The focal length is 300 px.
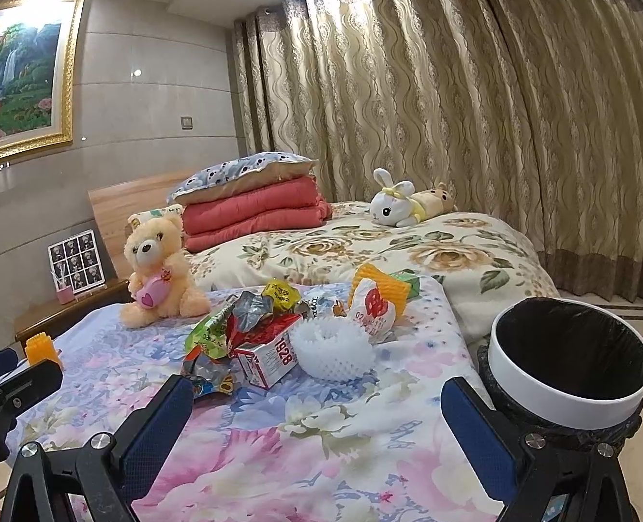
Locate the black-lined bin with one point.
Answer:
[570, 360]

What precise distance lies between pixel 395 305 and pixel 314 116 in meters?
1.671

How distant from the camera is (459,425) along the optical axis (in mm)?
84

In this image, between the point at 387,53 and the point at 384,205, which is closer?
the point at 384,205

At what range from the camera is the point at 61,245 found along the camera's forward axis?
0.908 m

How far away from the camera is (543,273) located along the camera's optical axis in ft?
1.921

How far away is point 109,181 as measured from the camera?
1211 mm

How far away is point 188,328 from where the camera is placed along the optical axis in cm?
47.2

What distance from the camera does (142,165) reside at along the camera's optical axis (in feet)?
4.544

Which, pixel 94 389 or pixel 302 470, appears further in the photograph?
pixel 94 389

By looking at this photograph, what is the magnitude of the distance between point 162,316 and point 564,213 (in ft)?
5.956

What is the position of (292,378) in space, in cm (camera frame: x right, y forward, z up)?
(-3.1, 30.2, -12.6)

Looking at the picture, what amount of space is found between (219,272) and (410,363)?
70.8 cm

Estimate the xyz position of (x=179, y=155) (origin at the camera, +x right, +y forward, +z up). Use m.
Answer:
(-0.865, 1.617, 0.671)

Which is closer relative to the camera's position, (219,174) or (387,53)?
(219,174)

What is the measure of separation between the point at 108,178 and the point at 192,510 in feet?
5.209

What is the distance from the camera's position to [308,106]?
5.591 feet

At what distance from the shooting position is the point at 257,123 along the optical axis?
1.938 meters
